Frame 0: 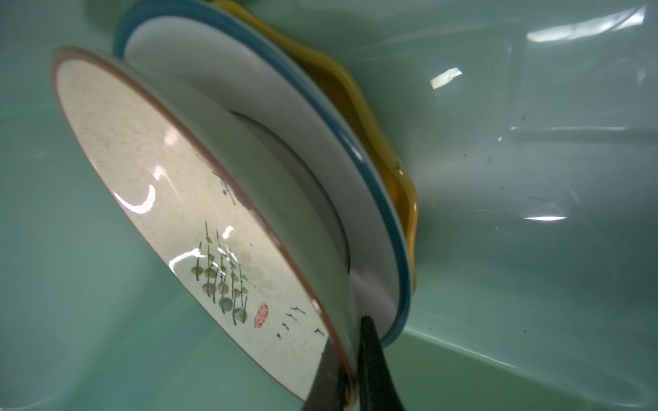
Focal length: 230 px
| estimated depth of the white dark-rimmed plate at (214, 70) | 77mm. |
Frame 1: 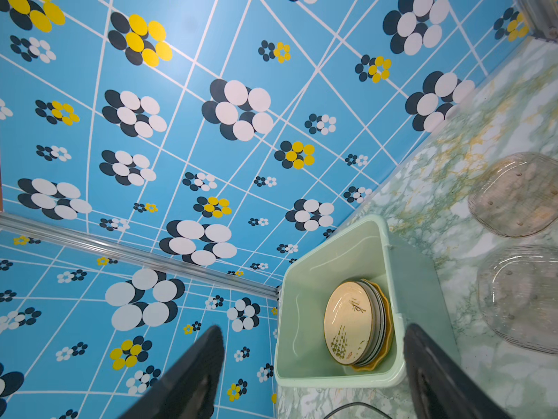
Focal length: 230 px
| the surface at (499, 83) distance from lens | 478mm. |
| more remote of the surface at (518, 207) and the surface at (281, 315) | The surface at (281, 315). |
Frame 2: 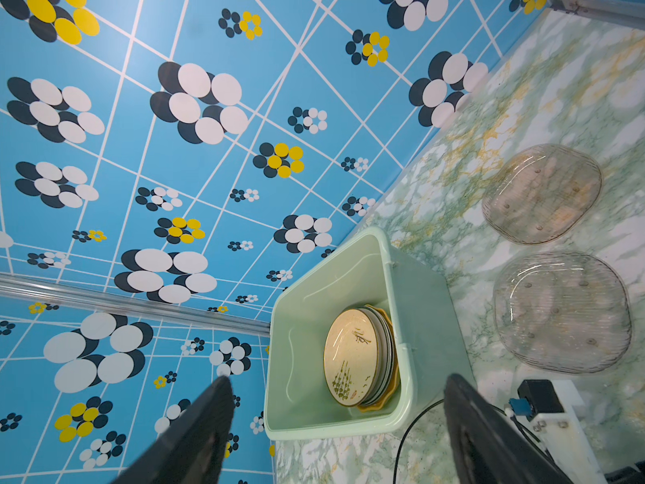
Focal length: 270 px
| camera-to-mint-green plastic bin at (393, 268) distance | 378mm. |
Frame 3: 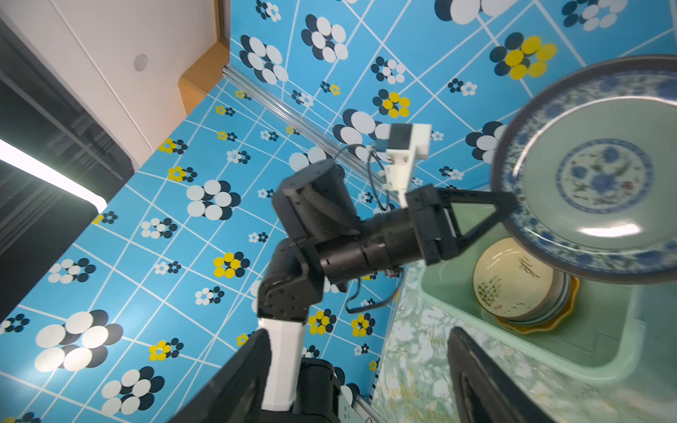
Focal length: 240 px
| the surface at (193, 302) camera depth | 700mm. |
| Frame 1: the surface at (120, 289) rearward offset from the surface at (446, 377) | 774mm. |
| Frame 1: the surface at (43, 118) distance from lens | 646mm. |
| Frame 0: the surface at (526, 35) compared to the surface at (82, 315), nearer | The surface at (526, 35). |
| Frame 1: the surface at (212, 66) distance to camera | 564mm. |
